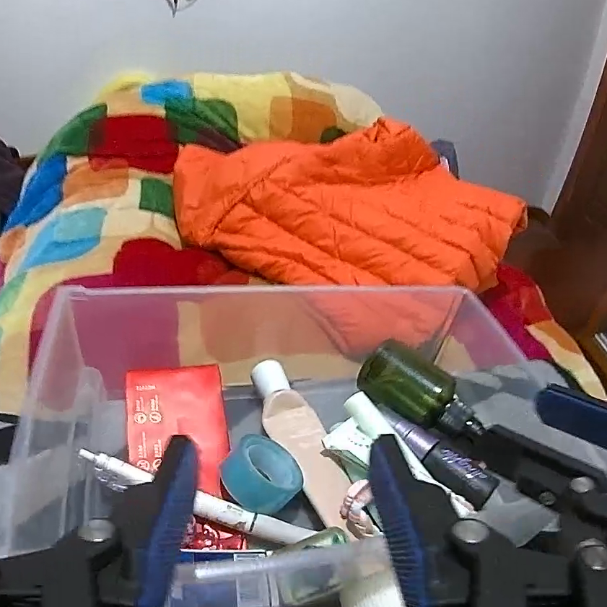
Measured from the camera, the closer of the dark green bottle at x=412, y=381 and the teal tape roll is the teal tape roll.
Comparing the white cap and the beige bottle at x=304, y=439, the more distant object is the beige bottle.
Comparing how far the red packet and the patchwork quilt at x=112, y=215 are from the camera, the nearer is the red packet.
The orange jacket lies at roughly 53.4 centimetres from the camera.
